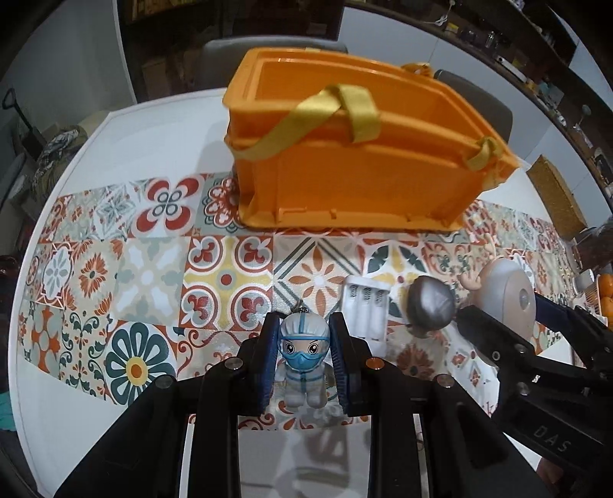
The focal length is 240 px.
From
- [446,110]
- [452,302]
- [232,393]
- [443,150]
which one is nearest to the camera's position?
[232,393]

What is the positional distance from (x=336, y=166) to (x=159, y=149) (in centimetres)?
30.6

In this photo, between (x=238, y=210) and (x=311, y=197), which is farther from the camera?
(x=238, y=210)

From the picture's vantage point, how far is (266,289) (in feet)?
0.733

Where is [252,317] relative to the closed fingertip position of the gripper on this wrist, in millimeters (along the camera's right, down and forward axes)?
(-47, 18, 79)

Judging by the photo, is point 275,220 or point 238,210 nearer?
point 275,220

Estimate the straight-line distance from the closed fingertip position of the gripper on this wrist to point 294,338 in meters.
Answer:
0.027

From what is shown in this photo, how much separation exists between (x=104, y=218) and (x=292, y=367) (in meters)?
0.321

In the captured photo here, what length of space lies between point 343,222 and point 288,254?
0.068 metres

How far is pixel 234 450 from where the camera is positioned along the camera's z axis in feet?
0.147

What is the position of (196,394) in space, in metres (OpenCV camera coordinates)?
(-0.037, 0.046, 0.066)

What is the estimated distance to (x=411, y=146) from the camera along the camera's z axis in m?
0.157

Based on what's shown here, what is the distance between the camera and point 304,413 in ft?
0.579

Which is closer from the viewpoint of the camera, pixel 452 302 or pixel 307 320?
pixel 307 320

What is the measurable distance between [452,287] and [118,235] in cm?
42.1

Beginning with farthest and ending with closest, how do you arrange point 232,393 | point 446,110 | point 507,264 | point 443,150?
point 446,110
point 443,150
point 507,264
point 232,393

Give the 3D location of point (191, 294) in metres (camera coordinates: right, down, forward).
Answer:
(-0.110, 0.033, 0.211)

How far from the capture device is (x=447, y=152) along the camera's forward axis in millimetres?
159

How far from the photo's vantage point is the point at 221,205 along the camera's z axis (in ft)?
0.851

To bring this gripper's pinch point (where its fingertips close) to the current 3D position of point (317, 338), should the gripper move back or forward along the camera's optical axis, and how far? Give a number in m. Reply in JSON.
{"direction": "back", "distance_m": 0.025}

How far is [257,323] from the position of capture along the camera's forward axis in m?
0.208

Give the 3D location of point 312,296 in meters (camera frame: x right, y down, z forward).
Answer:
(0.008, 0.034, 0.225)

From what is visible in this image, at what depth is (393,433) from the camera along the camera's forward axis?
4.7cm

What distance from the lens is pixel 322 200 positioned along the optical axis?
0.758ft

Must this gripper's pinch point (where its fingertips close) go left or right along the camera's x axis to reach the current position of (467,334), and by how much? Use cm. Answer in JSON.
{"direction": "right", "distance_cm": 9.3}

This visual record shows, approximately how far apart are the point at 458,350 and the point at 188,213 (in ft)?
1.156

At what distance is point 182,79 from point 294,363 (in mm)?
1192
